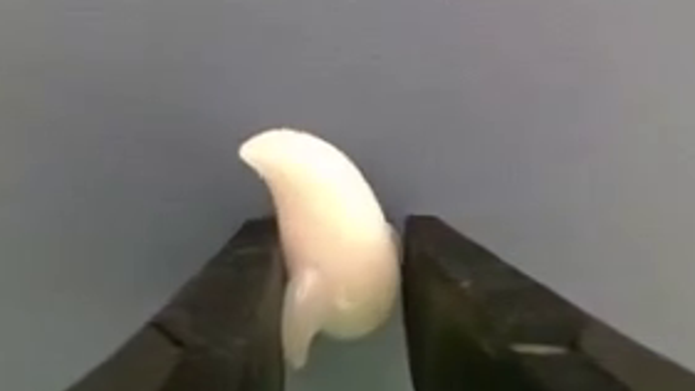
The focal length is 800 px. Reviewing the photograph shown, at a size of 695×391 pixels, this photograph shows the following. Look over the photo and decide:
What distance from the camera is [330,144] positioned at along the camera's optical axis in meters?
0.104

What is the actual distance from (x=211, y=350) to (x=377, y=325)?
4.2 cm

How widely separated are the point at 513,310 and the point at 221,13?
0.048 meters

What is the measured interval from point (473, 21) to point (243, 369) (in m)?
0.055

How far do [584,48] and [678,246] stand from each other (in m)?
0.033

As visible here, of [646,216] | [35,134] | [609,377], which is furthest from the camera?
[646,216]

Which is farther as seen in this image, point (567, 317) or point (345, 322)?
point (345, 322)

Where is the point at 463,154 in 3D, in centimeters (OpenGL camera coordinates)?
(1.5, 0.6, -10.9)

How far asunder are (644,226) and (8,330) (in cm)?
8.8

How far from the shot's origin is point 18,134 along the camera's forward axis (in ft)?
0.311

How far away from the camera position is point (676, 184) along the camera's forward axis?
11.7 centimetres

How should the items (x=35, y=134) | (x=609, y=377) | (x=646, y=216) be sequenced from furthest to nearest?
(x=646, y=216)
(x=35, y=134)
(x=609, y=377)

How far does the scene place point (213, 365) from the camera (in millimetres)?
68

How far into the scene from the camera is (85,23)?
9.2 cm

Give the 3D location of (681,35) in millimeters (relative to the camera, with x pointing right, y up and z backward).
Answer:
(43, 21, -110)

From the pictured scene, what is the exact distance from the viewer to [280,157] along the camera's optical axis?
102mm

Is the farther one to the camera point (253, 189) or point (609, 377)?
point (253, 189)

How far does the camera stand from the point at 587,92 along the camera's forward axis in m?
0.110

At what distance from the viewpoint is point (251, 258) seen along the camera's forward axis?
0.092 metres

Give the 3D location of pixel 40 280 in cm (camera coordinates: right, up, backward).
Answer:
(-4.0, -1.1, -10.2)

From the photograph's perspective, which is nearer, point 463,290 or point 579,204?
point 463,290

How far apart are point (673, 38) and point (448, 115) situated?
3.2 cm

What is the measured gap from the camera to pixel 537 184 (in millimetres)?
112
